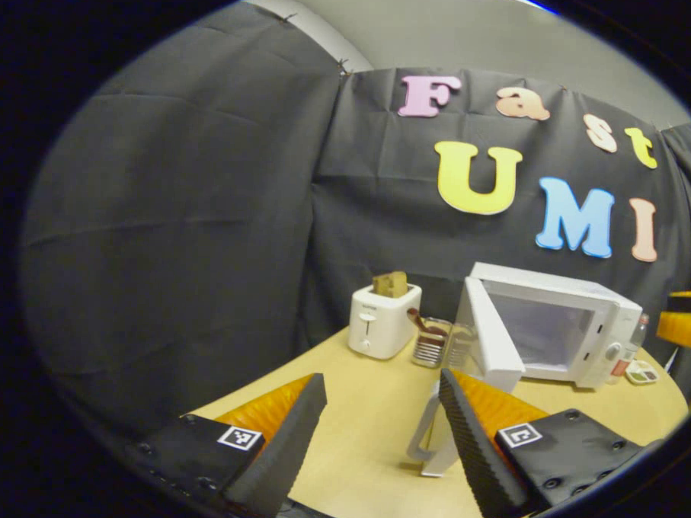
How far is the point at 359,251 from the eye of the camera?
990 millimetres

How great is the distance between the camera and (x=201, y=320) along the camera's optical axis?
0.62 metres

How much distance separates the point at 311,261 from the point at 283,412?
38.49 inches

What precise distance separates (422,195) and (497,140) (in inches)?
17.72

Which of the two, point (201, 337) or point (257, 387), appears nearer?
point (257, 387)

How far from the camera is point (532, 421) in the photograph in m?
0.05

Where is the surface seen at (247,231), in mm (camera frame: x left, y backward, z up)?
(324, -755, 102)

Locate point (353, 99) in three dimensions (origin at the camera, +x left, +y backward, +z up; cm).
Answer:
(-0.1, -98.3, 91.7)

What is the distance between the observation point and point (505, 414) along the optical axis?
0.07 metres

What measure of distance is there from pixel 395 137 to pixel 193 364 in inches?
47.77

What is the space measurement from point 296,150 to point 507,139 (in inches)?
34.54

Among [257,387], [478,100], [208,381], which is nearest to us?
[257,387]

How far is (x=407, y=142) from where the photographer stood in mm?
892

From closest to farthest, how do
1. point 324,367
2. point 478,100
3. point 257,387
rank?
point 257,387 < point 324,367 < point 478,100

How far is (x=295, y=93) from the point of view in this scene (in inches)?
30.69

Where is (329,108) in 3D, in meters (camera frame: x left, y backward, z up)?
(0.109, -0.974, 0.830)

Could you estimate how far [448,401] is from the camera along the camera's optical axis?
104 millimetres

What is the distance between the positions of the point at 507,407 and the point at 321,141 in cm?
114.9

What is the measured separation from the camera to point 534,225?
709 millimetres

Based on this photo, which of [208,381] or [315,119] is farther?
[315,119]

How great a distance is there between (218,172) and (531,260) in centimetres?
113.4

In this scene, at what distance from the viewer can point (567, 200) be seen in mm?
624

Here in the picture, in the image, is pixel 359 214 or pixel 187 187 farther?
pixel 359 214
